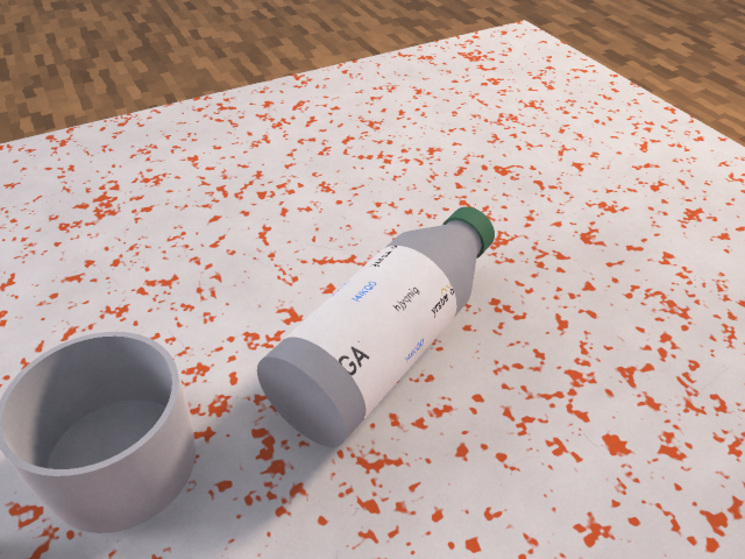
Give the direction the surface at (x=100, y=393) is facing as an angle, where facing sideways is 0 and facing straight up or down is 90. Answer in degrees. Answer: 5
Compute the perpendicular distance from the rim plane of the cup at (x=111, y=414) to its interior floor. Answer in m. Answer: 0.046
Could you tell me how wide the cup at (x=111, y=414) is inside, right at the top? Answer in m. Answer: 0.070
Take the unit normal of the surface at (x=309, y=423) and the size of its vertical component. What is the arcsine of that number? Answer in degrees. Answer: 0
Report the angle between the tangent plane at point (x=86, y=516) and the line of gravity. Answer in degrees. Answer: 4
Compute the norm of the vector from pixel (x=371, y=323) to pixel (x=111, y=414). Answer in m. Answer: 0.140
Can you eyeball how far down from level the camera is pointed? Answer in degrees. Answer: 43
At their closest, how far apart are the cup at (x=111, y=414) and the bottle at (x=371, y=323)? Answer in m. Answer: 0.035
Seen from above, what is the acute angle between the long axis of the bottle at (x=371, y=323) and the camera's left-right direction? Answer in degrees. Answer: 54
